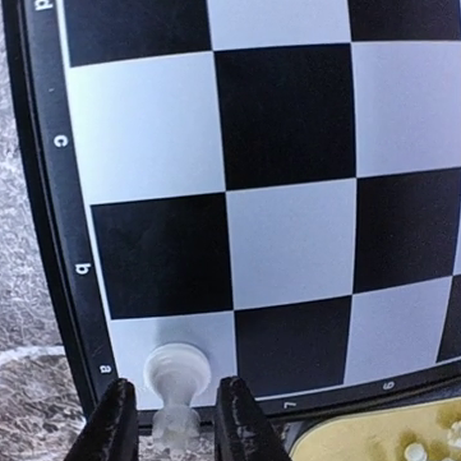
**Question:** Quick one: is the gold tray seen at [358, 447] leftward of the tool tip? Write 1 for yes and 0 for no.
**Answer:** 0

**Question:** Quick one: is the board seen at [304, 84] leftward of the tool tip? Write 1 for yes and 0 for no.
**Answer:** 0

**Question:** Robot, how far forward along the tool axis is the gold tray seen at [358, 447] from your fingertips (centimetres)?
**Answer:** That'd be 1.6 centimetres.

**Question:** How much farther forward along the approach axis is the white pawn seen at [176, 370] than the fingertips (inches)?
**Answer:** Roughly 0.4 inches.

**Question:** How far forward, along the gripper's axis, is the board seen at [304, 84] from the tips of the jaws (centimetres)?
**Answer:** 3.0 centimetres forward.

